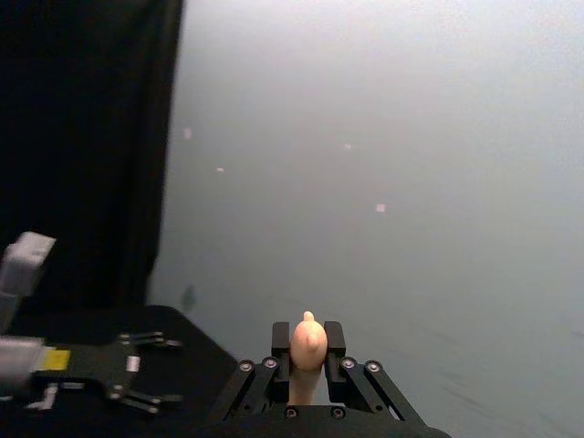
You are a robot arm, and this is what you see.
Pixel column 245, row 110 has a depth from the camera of 76cm.
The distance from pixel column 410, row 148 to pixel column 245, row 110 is 40cm.
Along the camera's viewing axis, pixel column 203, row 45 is 91cm out.
